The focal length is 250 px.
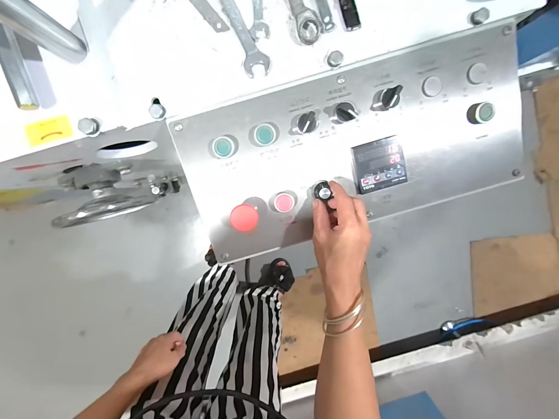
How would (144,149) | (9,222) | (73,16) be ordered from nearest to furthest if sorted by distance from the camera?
(73,16), (144,149), (9,222)

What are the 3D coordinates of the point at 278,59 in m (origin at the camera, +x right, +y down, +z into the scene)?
(-0.001, -0.202, 0.336)

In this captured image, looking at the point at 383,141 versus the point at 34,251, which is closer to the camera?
the point at 383,141

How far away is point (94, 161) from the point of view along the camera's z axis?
0.46m

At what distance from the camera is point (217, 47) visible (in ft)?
1.11

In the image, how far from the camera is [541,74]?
803 mm

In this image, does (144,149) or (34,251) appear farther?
(34,251)

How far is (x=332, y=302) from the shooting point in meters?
0.31

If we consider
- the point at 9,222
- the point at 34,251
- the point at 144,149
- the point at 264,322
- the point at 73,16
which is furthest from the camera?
the point at 34,251

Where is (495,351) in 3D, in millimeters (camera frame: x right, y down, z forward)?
(845, 557, 979)

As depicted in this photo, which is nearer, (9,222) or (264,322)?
(264,322)

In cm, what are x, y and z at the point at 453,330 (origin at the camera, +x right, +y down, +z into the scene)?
(75.3, 52.4, 108.4)

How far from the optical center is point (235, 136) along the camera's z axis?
35.4 cm

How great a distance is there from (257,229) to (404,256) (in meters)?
1.00

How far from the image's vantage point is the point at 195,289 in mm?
895

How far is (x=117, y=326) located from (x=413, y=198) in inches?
51.41

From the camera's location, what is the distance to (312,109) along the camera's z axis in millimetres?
352

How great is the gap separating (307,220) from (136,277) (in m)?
1.07

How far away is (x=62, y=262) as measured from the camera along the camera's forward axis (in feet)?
3.68

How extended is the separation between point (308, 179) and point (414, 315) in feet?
3.66

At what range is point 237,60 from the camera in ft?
1.11

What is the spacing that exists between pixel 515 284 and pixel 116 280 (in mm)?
1727

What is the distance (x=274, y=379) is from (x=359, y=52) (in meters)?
0.62
